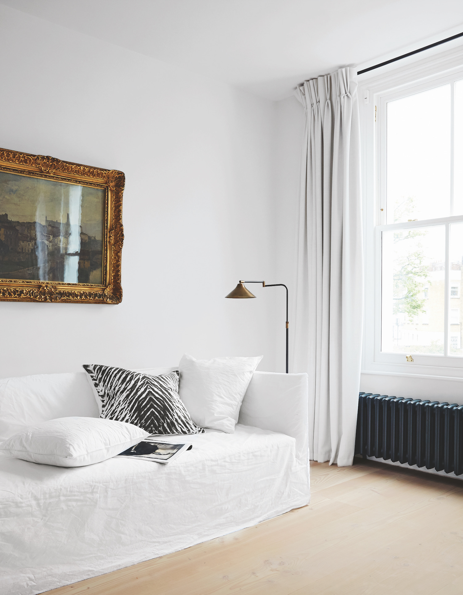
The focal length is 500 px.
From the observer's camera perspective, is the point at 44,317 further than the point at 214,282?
No

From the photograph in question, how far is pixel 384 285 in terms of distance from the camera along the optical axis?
11.9ft

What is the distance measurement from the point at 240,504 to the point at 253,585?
0.52 m

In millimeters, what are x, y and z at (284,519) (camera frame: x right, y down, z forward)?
(265, 1101, 2504)

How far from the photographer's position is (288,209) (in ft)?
13.4

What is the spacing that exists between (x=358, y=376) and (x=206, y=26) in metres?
2.45

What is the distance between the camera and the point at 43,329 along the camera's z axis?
289 cm

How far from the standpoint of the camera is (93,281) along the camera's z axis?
309 centimetres

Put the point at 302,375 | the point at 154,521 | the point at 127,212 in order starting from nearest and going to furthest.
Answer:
the point at 154,521 → the point at 302,375 → the point at 127,212

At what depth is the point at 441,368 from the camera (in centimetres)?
326

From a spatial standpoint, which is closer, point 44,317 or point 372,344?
point 44,317

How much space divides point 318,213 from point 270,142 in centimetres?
86

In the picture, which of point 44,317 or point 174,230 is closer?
point 44,317

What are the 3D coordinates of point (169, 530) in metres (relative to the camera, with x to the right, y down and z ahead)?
(-0.26, 0.97, 2.10)

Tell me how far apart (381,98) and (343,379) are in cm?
206

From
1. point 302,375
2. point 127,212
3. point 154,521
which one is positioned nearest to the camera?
point 154,521

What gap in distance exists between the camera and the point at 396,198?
3609mm

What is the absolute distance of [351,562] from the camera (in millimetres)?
2039

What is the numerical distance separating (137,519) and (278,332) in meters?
2.33

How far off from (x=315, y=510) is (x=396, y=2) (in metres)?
2.79

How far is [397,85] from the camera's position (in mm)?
3557

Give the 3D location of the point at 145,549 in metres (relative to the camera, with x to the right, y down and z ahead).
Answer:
(-0.35, 1.01, 2.02)

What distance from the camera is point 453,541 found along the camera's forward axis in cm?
226
